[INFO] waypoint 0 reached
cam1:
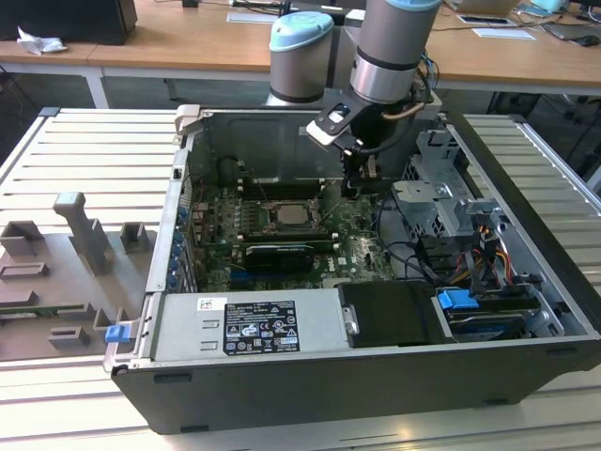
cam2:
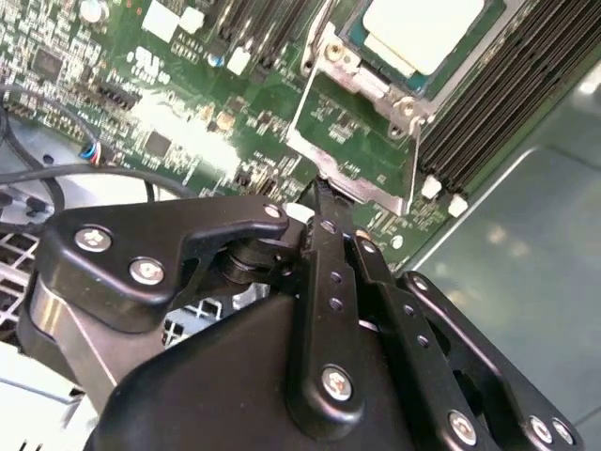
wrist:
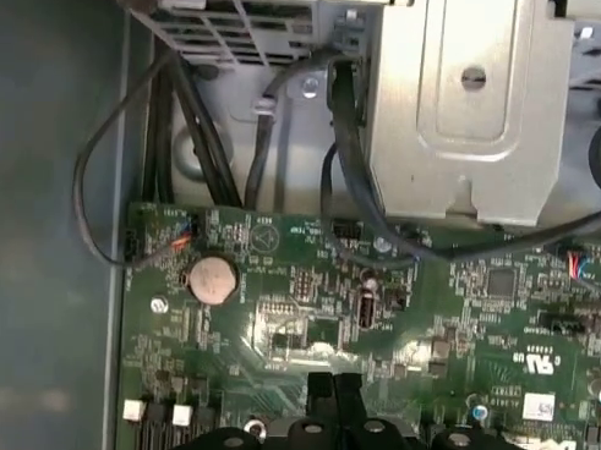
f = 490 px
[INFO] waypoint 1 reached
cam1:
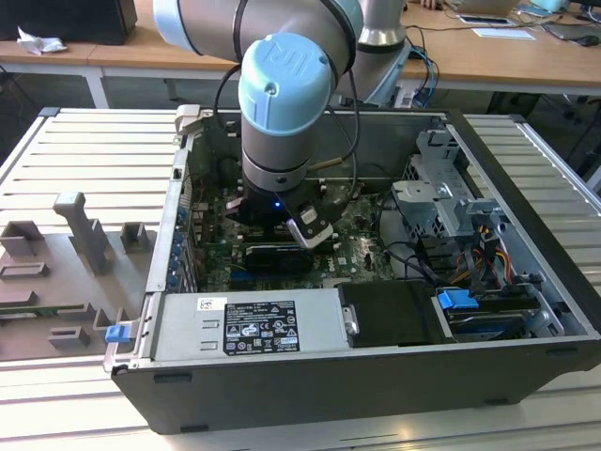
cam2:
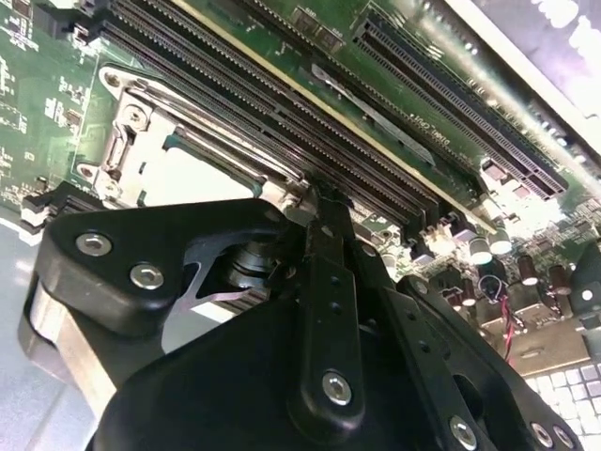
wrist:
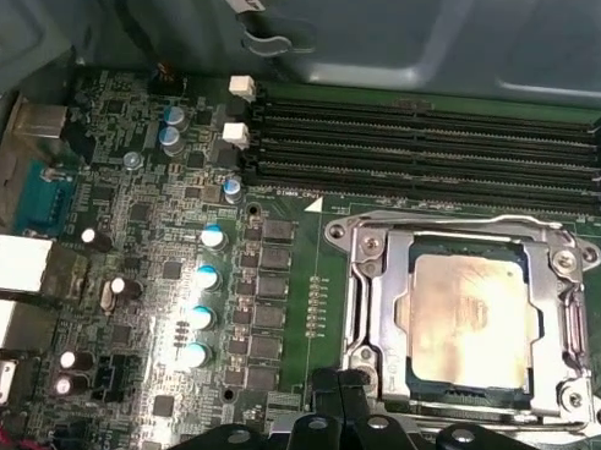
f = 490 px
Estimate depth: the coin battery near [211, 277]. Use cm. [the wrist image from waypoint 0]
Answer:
20.6 centimeters
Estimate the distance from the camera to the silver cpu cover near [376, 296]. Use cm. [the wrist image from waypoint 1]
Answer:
17.0 centimeters
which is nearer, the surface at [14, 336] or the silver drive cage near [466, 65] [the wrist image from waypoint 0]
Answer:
the silver drive cage near [466, 65]
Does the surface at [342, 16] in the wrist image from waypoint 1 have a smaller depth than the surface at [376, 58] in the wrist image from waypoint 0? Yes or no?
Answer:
no
